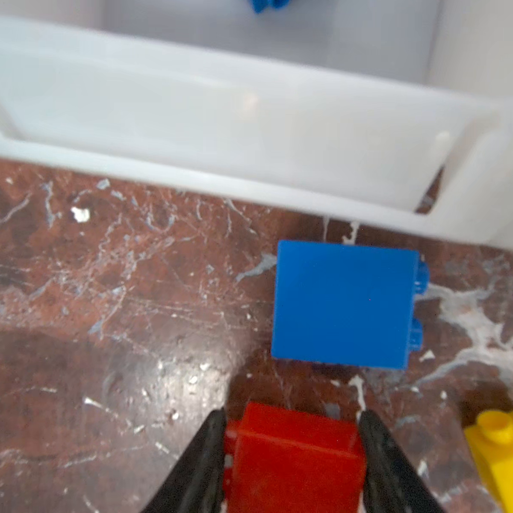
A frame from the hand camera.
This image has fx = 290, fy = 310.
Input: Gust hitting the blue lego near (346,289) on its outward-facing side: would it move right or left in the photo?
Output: Left
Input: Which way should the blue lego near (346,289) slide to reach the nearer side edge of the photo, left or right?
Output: Right
